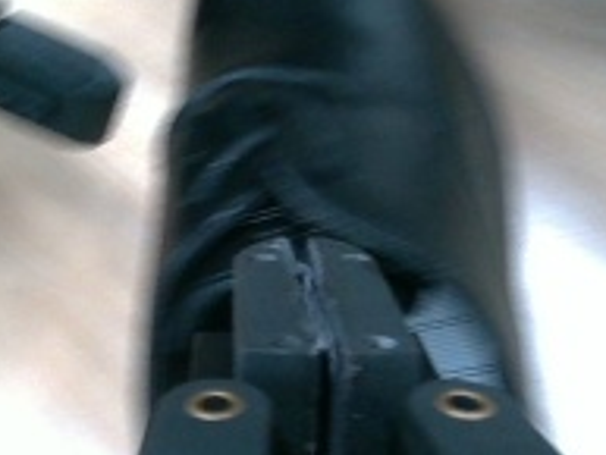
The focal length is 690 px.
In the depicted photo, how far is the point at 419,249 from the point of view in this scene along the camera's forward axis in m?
0.12

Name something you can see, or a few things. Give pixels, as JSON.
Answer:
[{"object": "shoe", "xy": [318, 120]}]

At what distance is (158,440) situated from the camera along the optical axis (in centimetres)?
6.4

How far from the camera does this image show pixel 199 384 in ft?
0.24

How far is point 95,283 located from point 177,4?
13.4cm

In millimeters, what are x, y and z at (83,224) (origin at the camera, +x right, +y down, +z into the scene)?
(-92, -1, 278)

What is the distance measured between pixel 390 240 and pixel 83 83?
0.11 metres

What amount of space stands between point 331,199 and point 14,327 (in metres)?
0.19

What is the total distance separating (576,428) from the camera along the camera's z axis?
195 millimetres

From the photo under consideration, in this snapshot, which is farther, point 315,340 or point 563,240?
point 563,240

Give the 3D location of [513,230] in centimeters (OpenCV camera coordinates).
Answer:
(6.6, 0.1, 22.3)

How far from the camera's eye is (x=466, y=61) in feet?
0.82

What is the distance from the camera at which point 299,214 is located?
13.0 centimetres

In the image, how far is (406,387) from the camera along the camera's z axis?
0.262 ft

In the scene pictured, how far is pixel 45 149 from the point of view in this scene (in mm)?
302

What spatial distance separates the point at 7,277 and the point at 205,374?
0.23 meters

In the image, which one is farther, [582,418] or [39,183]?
[39,183]

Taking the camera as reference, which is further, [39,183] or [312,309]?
[39,183]
